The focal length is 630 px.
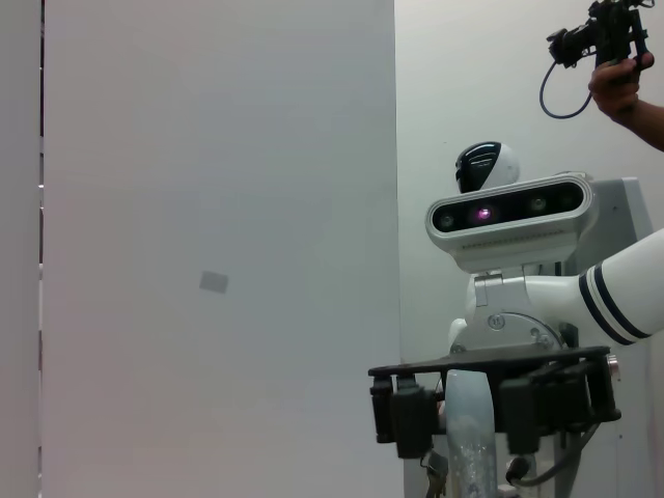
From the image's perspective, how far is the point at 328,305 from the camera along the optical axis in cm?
68.8

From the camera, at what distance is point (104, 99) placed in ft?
2.367

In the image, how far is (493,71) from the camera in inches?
108.76

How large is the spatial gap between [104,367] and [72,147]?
251mm

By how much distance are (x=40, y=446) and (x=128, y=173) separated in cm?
32.0

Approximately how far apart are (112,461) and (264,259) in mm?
276

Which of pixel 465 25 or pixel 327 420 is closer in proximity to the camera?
pixel 327 420

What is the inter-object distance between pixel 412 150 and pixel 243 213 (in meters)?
2.133

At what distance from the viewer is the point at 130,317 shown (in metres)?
0.706

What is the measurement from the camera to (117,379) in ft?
2.308

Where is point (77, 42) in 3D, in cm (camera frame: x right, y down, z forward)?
(-28.2, -23.9, 72.8)

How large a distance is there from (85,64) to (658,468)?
184.8cm

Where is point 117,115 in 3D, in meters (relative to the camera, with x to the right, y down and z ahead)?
(-0.234, -0.154, 0.719)

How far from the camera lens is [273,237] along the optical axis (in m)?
0.696

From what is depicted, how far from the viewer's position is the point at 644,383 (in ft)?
6.056

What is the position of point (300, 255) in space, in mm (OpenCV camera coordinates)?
(-27, 5, 693)

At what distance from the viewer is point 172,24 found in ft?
2.360

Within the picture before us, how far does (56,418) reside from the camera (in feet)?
2.323

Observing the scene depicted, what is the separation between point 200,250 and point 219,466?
236 mm

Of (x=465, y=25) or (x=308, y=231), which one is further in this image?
(x=465, y=25)
